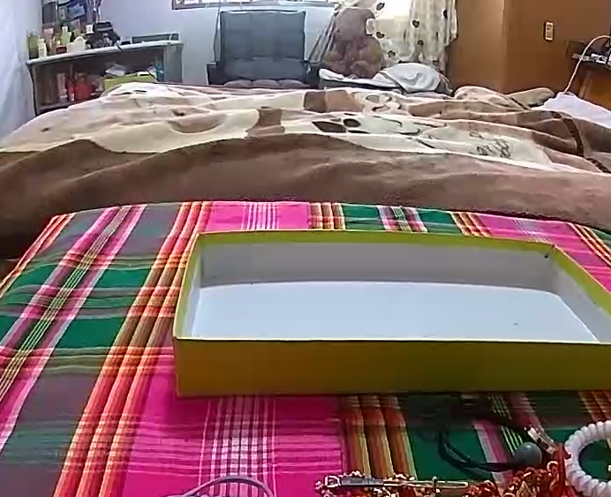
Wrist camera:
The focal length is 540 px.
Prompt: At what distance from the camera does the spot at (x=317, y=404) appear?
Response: Its depth is about 26.0 centimeters.

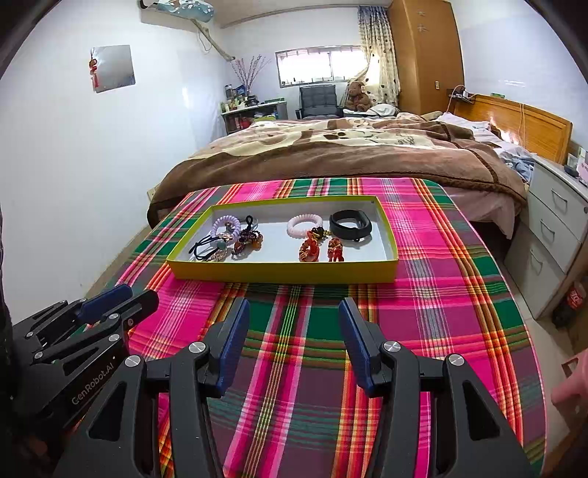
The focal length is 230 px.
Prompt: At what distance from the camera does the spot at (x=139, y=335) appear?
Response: Its depth is about 20.8 centimeters.

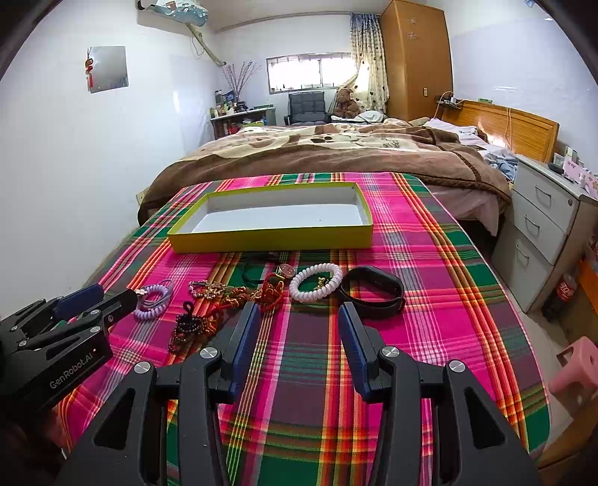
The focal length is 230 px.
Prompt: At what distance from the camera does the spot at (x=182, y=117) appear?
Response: Its depth is about 183.7 centimeters.

